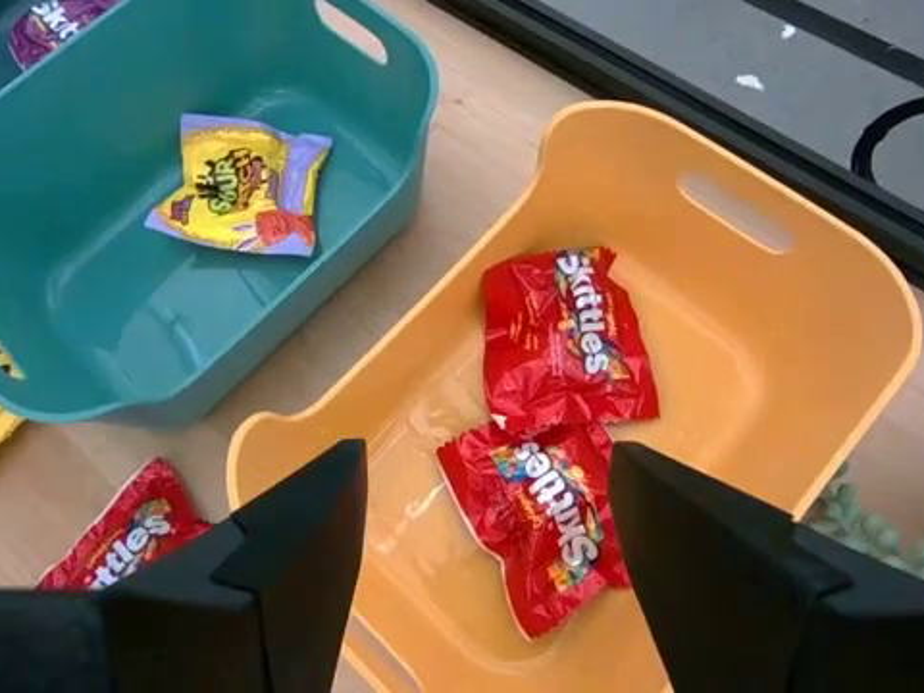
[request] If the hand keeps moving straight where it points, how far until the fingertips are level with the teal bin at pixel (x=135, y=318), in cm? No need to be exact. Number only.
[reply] 19
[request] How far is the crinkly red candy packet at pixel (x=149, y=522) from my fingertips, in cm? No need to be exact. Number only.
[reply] 19
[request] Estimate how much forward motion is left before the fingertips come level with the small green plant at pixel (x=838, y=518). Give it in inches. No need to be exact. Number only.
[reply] 4
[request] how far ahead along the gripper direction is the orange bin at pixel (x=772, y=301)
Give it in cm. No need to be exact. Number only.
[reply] 14
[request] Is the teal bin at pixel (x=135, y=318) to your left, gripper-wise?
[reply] Yes
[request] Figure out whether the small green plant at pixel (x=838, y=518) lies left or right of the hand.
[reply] right
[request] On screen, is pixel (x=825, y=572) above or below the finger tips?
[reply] Below
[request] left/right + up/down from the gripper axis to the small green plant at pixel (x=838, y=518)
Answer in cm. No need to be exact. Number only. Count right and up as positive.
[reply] 15, -9
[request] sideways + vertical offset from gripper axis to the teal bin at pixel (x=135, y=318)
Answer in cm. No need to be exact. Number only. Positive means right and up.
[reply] -15, -3
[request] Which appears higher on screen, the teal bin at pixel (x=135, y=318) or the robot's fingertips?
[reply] The teal bin at pixel (x=135, y=318)
